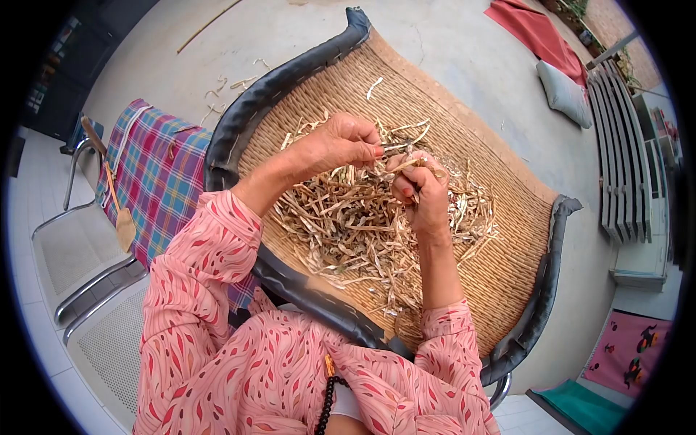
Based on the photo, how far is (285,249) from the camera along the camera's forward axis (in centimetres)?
38.7

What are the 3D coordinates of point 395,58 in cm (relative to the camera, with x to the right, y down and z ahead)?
(11.3, -37.4, 42.9)

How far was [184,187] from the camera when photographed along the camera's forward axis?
1.559 feet

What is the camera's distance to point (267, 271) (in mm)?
269

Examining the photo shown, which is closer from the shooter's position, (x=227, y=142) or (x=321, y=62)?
(x=227, y=142)

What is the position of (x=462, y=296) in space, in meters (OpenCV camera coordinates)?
(0.171, 0.122, 0.286)

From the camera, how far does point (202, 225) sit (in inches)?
7.78

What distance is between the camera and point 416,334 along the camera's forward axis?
38.1cm

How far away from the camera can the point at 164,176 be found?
0.489 metres

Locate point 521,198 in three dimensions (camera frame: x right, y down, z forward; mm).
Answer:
(423, -42, 422)

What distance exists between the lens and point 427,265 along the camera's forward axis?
0.298 m

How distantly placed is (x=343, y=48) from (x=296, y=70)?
0.410ft

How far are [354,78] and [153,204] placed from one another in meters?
0.682

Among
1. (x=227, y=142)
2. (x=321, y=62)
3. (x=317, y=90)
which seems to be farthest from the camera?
(x=317, y=90)

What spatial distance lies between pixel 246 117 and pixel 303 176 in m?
0.155

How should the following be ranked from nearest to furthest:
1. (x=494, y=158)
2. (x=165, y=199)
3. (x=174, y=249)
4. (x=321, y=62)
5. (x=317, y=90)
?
(x=174, y=249), (x=321, y=62), (x=317, y=90), (x=494, y=158), (x=165, y=199)

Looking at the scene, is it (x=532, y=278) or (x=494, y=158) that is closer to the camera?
(x=532, y=278)

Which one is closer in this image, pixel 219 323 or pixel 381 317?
pixel 219 323

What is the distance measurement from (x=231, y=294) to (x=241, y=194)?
41.7cm

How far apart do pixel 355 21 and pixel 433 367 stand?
649 millimetres

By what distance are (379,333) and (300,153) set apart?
0.273 m

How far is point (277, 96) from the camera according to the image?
1.057 feet

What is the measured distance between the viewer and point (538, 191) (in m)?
0.417
